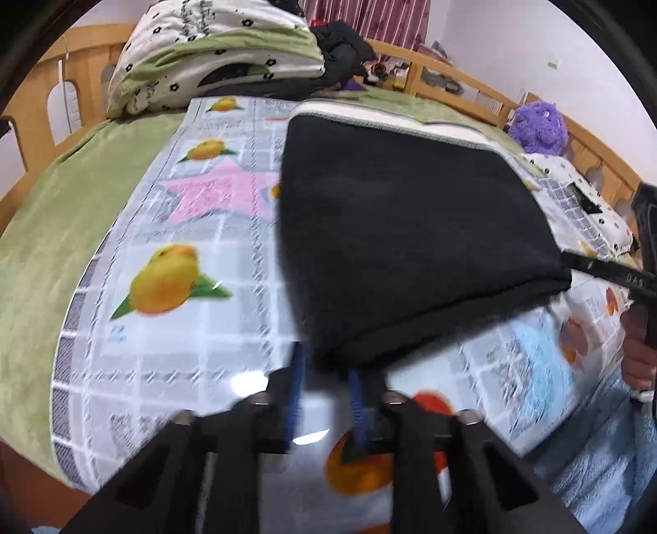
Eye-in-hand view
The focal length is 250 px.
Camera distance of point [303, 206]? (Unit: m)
~0.170 m.
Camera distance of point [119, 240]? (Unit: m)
~0.166 m.
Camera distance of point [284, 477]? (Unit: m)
~0.094 m.
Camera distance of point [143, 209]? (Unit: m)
~0.196 m.
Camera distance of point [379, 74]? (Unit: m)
~1.405 m.
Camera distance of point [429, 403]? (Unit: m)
~0.126 m.
